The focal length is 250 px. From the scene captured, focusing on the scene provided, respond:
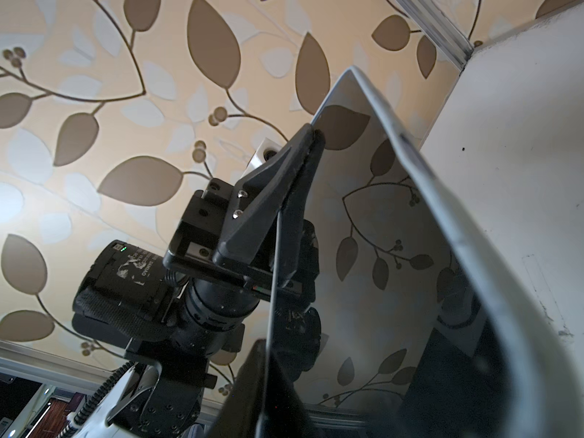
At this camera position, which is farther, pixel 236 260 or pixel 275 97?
pixel 275 97

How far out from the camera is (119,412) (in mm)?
202

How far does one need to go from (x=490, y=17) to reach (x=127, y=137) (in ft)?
2.523

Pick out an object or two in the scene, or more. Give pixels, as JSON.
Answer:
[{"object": "glossy screen", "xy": [375, 247]}]

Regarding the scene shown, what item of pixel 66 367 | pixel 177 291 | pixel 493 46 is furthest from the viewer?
pixel 66 367

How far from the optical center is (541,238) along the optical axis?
28.0cm

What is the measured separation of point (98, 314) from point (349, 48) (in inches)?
24.21

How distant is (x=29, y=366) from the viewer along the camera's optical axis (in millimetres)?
503

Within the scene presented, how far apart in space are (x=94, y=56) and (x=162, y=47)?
0.115 meters

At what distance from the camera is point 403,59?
572 millimetres

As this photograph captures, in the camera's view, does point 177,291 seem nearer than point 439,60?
Yes

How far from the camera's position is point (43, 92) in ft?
1.437

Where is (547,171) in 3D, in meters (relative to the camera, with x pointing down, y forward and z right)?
(-0.058, 0.303, 0.327)

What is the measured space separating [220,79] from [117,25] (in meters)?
0.188

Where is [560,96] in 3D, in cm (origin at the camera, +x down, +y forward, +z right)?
(-16.1, 32.9, 37.5)

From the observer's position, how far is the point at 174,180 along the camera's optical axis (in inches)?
20.23

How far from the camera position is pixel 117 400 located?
21.5cm

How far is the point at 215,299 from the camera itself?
0.176 metres
